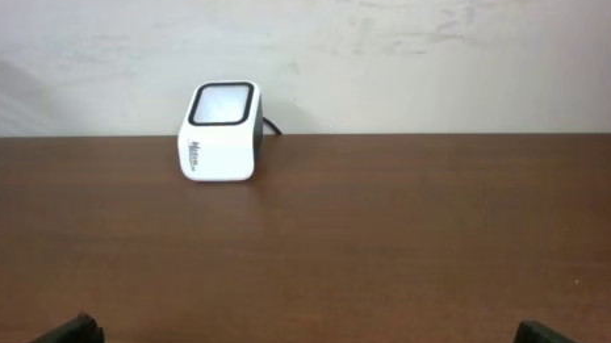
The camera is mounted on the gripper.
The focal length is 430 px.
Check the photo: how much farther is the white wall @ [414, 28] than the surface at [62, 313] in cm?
I'd say 22.1 centimetres.

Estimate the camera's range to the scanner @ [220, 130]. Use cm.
Estimated at 49.7 centimetres.

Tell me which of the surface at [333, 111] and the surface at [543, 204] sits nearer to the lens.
The surface at [543, 204] is in front.

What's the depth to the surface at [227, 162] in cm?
Estimated at 50.3 centimetres.

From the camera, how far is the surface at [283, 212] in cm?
The camera is 45.0 centimetres from the surface at [283, 212].

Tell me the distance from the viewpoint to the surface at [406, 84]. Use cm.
Its depth is about 59.2 centimetres.

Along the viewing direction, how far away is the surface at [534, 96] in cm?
That's 58.2 centimetres.

